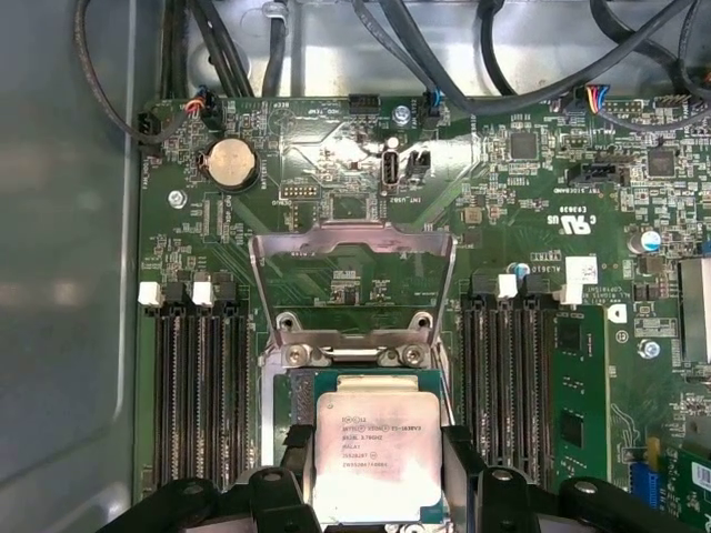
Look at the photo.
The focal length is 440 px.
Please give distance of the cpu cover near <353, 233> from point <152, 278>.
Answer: 0.086 m
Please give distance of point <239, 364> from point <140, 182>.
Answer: 0.088 m
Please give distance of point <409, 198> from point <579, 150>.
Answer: 0.075 m
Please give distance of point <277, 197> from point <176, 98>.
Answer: 0.071 m
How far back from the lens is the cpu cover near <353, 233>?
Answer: 0.183 m
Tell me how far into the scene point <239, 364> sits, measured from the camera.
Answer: 0.179 m
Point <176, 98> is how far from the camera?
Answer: 0.202 m
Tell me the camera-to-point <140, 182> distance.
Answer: 0.186 m
